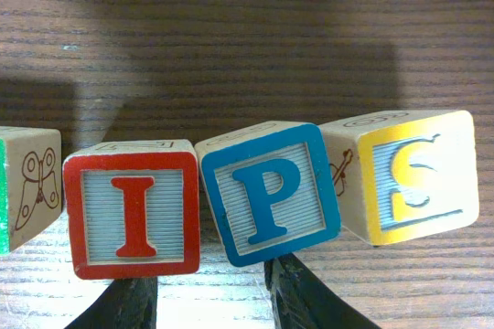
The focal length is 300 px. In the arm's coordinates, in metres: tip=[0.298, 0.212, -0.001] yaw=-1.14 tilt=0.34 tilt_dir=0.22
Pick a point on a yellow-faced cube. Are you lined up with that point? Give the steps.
Yellow-faced cube: pixel (402, 153)
Where the gripper would land: (202, 261)
Error right in the picture ≈ 0.047 m
Error up in the picture ≈ 0.040 m
Picture right, in the arm's axes = (cos(yaw), sin(yaw)) = (cos(-1.14), sin(-1.14)) = (0.418, -0.909)
Picture up, in the arm's axes = (-sin(yaw), cos(yaw)) = (0.909, 0.418)
Move = error right × picture right + error up × picture up = 0.047 × (0.418, -0.909) + 0.040 × (0.909, 0.418) = (0.056, -0.026) m
Goal = tip + move = (0.298, 0.212) + (0.056, -0.026) = (0.354, 0.186) m
Length of the move = √(0.056² + (-0.026)²) = 0.062 m
Lined up (within 0.02 m)? 0.062 ≥ 0.02, so no
